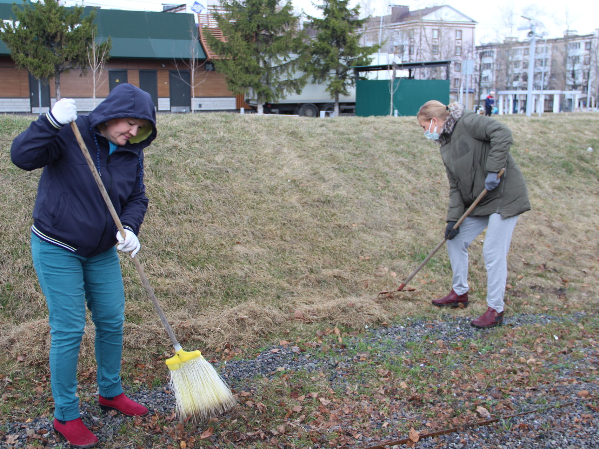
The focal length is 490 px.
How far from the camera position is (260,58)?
2052cm

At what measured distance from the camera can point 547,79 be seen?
61.3 m

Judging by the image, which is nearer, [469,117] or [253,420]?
[253,420]

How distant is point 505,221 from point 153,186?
445 centimetres

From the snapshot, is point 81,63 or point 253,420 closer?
point 253,420

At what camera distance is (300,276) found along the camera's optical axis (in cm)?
560

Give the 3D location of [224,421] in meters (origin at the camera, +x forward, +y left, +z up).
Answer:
(2.95, 0.45, -1.18)

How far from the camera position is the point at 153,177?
270 inches

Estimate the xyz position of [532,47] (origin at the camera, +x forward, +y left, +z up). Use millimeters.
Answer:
(19046, -8896, 6774)

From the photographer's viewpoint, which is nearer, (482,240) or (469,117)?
(469,117)

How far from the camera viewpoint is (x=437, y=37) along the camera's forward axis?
51.6 m

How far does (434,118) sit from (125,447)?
3.59 metres

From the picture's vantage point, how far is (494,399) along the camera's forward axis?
10.9 ft

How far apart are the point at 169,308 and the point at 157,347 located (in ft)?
2.41

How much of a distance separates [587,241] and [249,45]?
1567cm

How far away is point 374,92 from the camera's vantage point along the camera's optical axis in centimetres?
1811

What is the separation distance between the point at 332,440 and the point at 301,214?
4429 millimetres

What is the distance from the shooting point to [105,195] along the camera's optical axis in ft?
8.24

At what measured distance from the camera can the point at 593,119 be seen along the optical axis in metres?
16.9

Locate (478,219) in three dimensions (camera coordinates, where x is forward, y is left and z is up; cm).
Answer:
(472, -170, 5)

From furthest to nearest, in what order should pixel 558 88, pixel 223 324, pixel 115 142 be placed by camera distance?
pixel 558 88 > pixel 223 324 > pixel 115 142

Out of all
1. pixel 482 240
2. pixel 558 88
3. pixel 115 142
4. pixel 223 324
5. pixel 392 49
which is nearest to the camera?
pixel 115 142

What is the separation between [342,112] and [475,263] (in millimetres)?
17297
